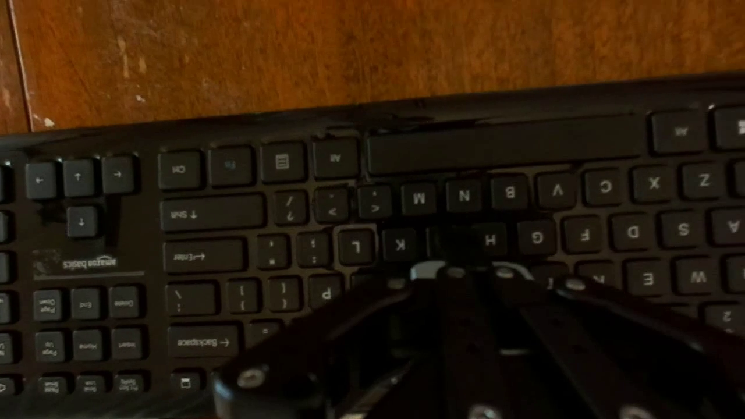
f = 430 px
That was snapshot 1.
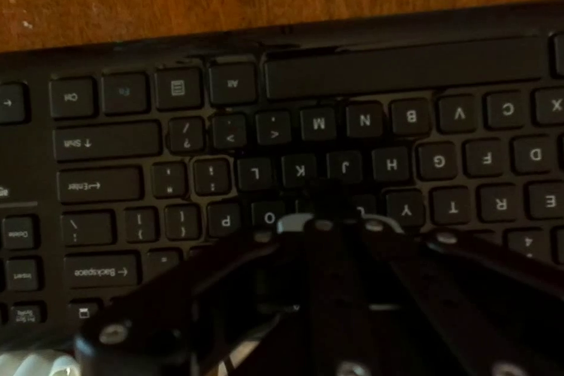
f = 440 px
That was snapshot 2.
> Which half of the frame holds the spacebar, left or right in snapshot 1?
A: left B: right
B
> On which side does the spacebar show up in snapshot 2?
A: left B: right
B
